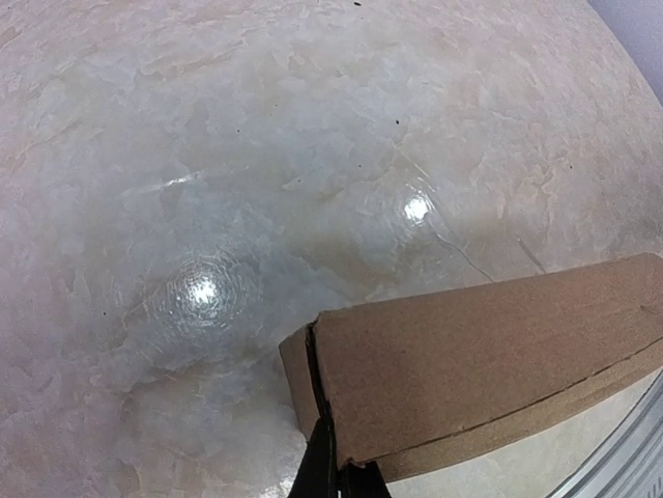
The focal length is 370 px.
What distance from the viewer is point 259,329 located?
186 millimetres

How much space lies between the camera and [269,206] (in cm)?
20.4

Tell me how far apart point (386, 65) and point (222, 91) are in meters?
0.122

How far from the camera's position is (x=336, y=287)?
20.0 cm

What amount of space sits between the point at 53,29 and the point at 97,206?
0.194 meters

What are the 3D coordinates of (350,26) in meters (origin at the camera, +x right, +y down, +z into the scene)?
(0.015, -0.178, 0.255)

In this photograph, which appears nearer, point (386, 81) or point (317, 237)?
point (317, 237)

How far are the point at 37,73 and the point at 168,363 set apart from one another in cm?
24.5

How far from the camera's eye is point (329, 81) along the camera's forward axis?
0.235 m

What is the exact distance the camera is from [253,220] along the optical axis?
201mm

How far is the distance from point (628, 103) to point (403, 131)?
0.352 m

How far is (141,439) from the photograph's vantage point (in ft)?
0.518

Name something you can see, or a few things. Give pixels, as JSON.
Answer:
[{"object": "box", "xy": [487, 353]}]

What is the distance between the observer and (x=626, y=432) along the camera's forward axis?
0.211 metres

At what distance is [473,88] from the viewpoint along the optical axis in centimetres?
26.2

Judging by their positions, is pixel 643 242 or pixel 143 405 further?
pixel 643 242

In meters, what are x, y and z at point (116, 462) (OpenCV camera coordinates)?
(-0.117, 0.115, 0.151)

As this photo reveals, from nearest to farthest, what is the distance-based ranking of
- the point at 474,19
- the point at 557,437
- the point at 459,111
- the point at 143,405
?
the point at 143,405 < the point at 557,437 < the point at 459,111 < the point at 474,19
